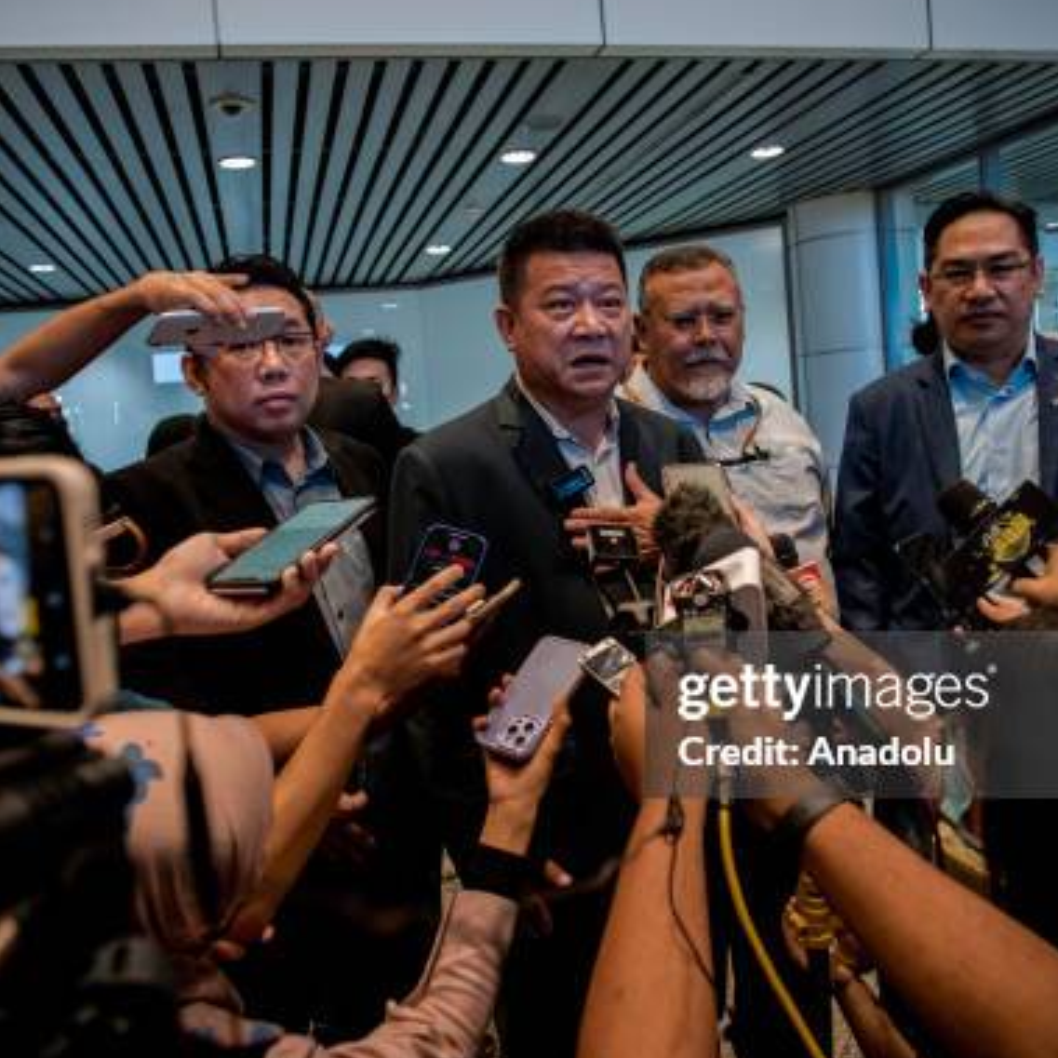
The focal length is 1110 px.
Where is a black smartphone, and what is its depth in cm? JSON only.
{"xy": [288, 545], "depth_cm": 100.7}
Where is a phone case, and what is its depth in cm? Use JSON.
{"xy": [79, 576], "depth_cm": 49.9}
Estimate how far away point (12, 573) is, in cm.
51.3
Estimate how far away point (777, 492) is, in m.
1.793
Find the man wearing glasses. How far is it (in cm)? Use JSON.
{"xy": [981, 417], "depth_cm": 159.9}
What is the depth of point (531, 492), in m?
1.249
